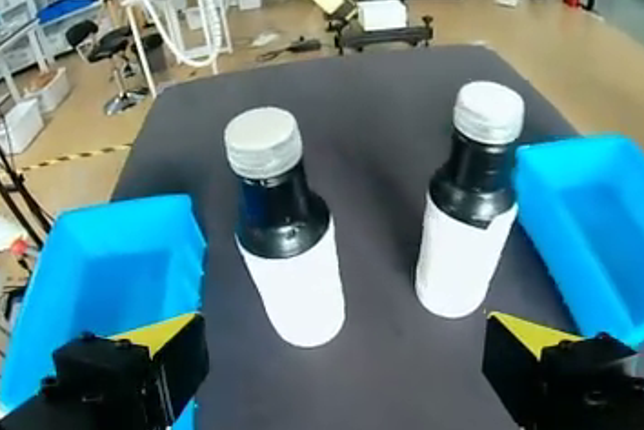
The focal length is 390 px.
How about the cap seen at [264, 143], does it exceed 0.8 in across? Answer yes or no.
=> yes
